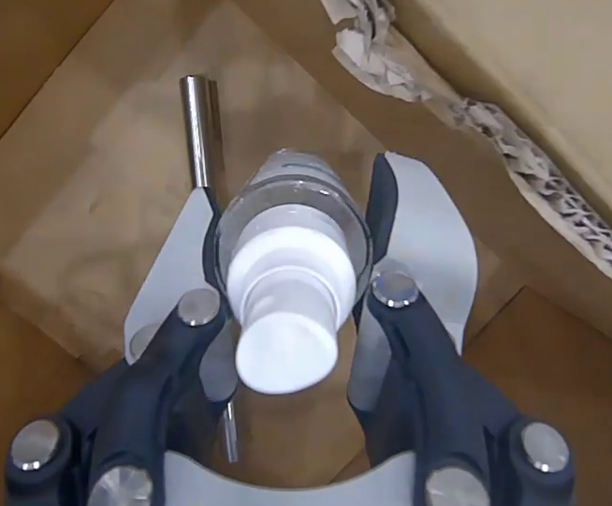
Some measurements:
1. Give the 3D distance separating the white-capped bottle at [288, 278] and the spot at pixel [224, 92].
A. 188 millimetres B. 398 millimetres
A
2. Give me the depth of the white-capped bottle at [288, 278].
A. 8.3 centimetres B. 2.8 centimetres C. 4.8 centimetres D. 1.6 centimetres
A
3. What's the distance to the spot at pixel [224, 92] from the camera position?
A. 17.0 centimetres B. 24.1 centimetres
B
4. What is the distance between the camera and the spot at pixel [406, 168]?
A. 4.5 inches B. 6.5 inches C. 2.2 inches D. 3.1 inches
A
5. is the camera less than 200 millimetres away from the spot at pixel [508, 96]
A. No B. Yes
B
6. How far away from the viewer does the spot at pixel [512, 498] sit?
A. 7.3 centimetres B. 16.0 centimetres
A
